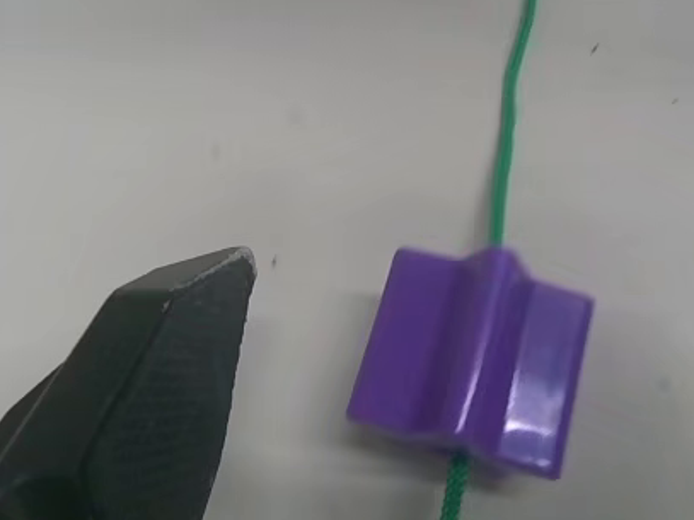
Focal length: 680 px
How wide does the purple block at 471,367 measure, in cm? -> 3.0 centimeters
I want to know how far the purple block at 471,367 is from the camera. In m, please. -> 0.092 meters
